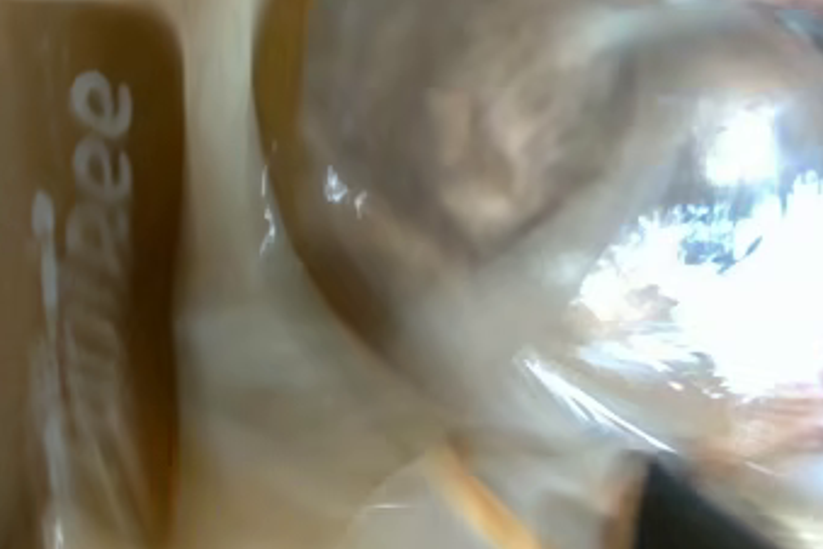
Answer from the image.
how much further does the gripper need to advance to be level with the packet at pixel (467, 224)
5.4 centimetres
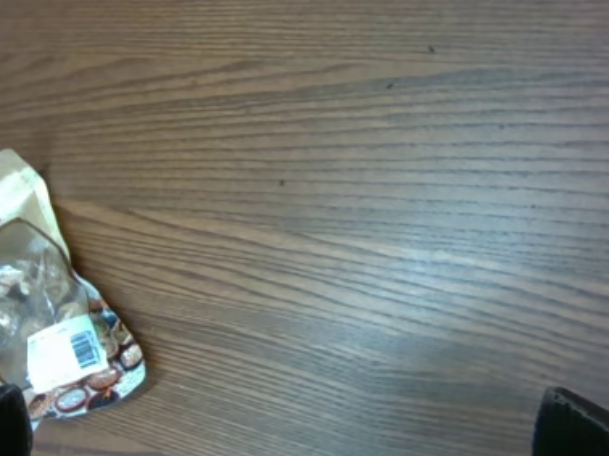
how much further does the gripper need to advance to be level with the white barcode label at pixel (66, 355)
20.8 centimetres
